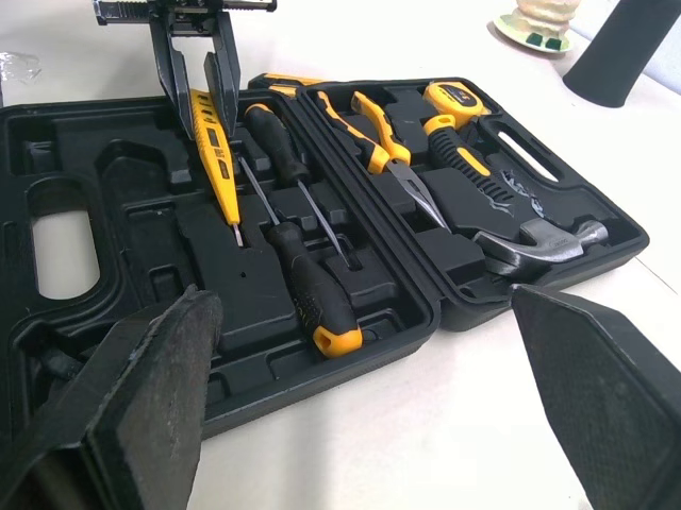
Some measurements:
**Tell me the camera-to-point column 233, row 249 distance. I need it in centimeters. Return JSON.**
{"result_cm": 22.2}

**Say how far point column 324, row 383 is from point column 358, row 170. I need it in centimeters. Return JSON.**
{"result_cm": 14.7}

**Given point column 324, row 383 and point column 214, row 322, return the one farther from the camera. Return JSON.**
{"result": "point column 324, row 383"}

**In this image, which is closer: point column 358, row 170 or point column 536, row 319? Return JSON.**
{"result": "point column 536, row 319"}

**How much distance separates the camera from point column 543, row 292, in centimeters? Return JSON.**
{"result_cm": 8.8}

